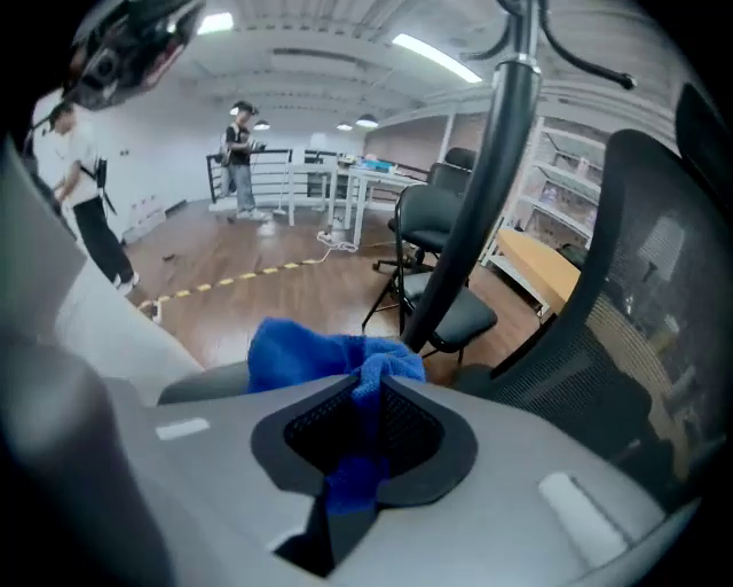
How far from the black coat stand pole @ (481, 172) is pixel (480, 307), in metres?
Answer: 0.66
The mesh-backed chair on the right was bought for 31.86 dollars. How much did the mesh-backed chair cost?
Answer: The mesh-backed chair cost 31.86 dollars.
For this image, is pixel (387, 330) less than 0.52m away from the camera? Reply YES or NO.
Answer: NO
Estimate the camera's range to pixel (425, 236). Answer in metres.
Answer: 1.00
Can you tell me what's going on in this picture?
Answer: A gripper holds a blue cloth in a bright room with a wooden floor, black chairs, white tables and shelves, and two people standing in the background.
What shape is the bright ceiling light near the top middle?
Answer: A long, narrow bar
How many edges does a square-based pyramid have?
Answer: A square-based pyramid has eight edges.
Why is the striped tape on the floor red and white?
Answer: The striped tape on the floor is actually yellow and black.
